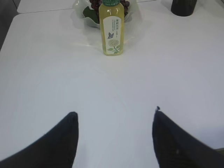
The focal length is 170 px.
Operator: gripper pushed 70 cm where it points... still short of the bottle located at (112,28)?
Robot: No.
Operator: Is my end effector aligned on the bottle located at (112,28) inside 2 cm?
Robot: No.
